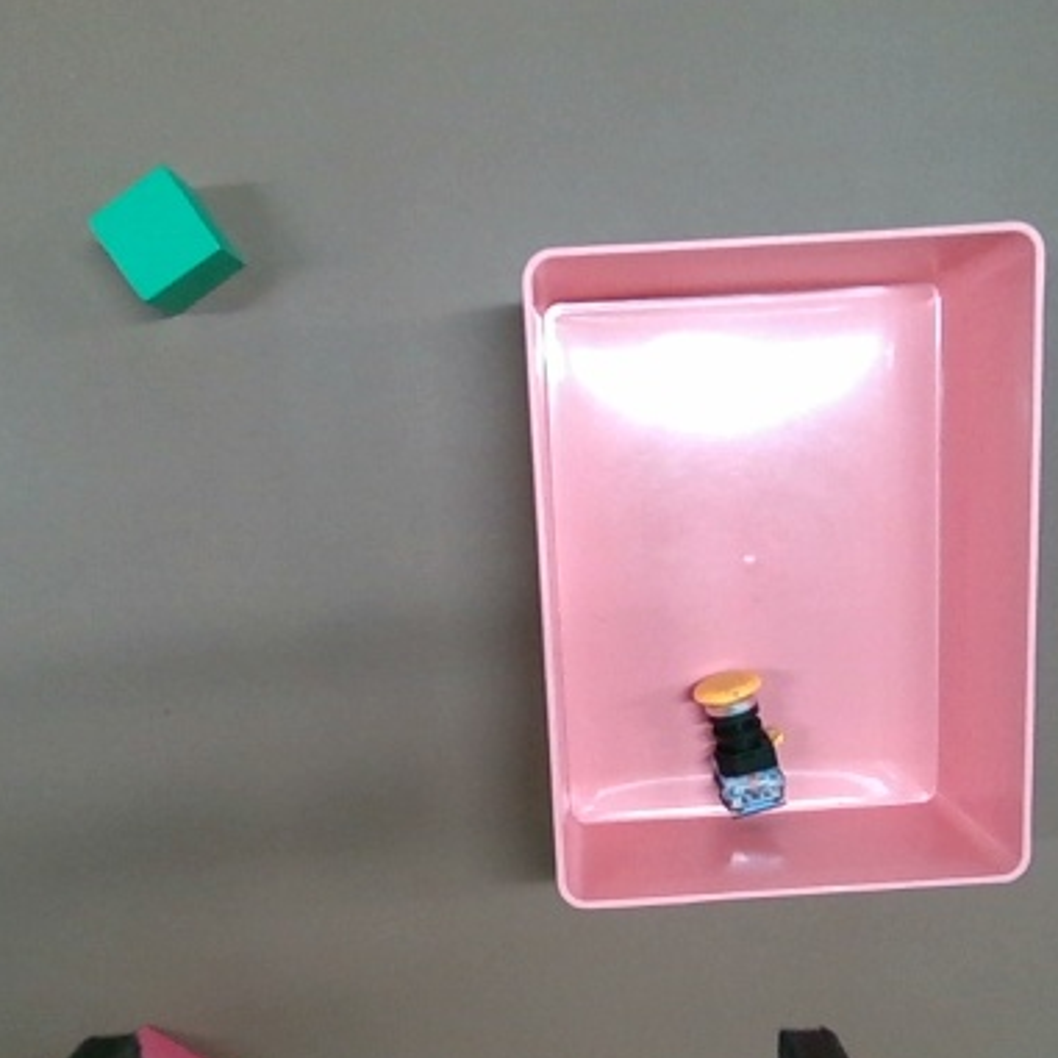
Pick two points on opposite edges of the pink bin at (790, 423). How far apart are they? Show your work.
Real size ≈ 31.8 cm
Opposite edges: (782, 241), (818, 890)
Size in the image = √((818 - 782)² + (890 - 241)²) = 650 px
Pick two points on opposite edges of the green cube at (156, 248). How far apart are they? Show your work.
Real size ≈ 5.1 cm
Opposite edges: (124, 273), (207, 211)
Size in the image = √((207 - 124)² + (273 - 211)²) = 104 px
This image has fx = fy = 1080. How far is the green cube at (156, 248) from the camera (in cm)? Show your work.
Depth = focal length · real size / size in the image = 1080 · 5.1 / 104 = 53.0 cm
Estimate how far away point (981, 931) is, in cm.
65.3
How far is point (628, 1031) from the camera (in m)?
0.666
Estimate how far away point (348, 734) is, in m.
0.629
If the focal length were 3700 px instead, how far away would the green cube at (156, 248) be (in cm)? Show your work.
Depth = focal length · real size / size in the image = 3700 · 5.1 / 104 = 181.4 cm
